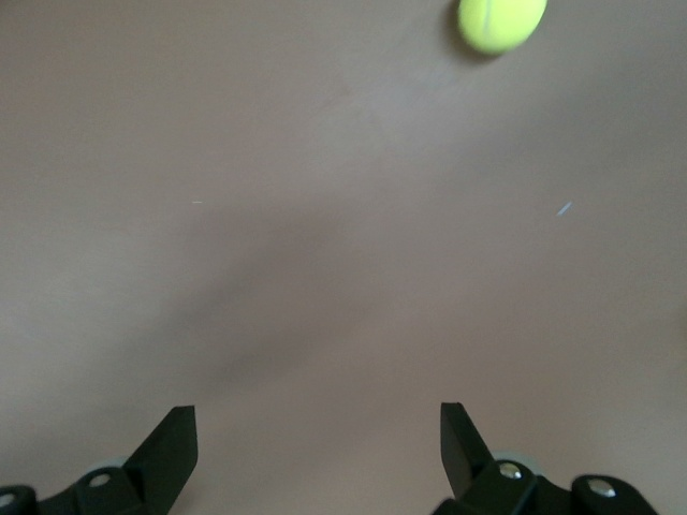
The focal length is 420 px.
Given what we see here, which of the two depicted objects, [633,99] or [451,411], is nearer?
[451,411]

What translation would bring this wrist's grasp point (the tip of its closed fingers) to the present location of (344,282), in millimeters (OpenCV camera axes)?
(9, -36, 257)

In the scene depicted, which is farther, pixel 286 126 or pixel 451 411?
pixel 286 126

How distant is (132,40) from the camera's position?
1.190 feet

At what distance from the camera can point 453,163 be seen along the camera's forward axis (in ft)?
1.327

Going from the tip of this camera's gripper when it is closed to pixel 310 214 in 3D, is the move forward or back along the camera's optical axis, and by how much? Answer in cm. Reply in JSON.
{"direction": "forward", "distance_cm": 24.1}

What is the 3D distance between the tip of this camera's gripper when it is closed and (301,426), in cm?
31.3

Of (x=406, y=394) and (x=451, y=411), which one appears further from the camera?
(x=406, y=394)

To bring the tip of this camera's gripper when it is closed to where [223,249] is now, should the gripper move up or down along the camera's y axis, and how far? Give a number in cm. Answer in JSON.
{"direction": "up", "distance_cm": 6.9}

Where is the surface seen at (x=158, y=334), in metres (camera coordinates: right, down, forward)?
(-0.190, 0.076, 0.418)

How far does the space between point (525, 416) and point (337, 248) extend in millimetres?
289

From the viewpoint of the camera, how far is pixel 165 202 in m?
0.393

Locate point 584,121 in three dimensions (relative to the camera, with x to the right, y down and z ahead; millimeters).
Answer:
(234, -135, 404)

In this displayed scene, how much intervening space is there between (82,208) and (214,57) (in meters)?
0.188

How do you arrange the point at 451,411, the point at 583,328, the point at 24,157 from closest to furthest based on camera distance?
1. the point at 451,411
2. the point at 24,157
3. the point at 583,328

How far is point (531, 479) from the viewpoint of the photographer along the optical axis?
100 millimetres

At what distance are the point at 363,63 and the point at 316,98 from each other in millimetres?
53

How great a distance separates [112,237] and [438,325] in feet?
1.105

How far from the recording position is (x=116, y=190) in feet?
1.271

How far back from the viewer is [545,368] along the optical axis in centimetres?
45.6

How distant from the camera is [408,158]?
40.0cm

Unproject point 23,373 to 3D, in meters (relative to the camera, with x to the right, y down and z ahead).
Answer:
(-0.326, 0.116, 0.416)

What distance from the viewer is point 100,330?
413 mm

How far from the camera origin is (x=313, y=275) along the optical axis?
0.417 metres

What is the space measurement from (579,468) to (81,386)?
0.563 meters

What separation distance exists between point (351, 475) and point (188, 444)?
376 millimetres

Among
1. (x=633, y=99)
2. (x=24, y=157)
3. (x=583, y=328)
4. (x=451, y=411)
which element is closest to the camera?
(x=451, y=411)
